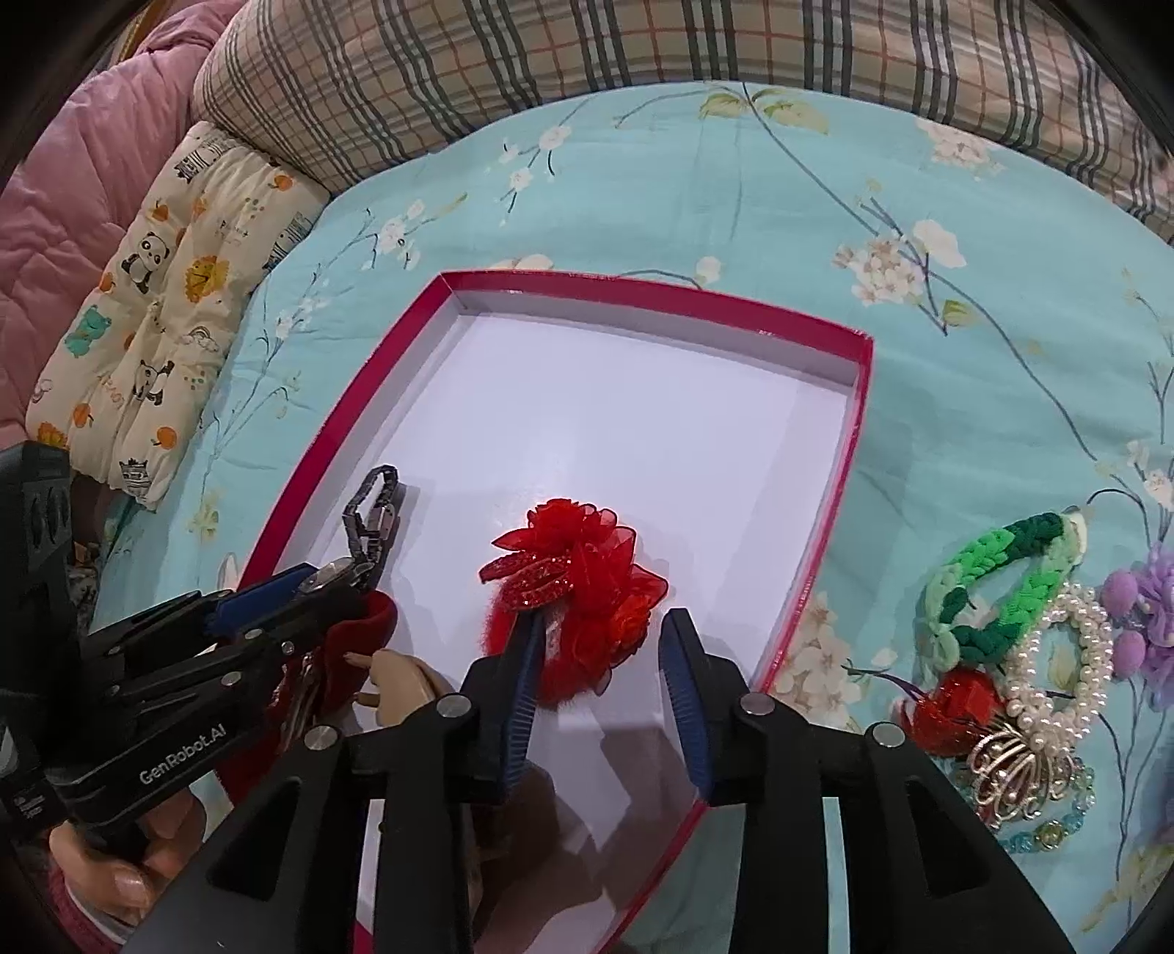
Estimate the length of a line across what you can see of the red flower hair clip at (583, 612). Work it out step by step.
Real size ≈ 5.3 cm
Edges: (501, 536), (630, 655)
Apparent size = sqrt((630 - 501)^2 + (655 - 536)^2) = 176 px
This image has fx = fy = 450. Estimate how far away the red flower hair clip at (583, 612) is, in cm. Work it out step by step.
Depth = focal length * real size / apparent size = 450 * 5.3 / 176 = 13.6 cm
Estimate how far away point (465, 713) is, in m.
0.077
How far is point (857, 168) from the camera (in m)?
0.160
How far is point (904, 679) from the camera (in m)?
0.111
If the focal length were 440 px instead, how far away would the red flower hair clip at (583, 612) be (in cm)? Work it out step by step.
Depth = focal length * real size / apparent size = 440 * 5.3 / 176 = 13.2 cm
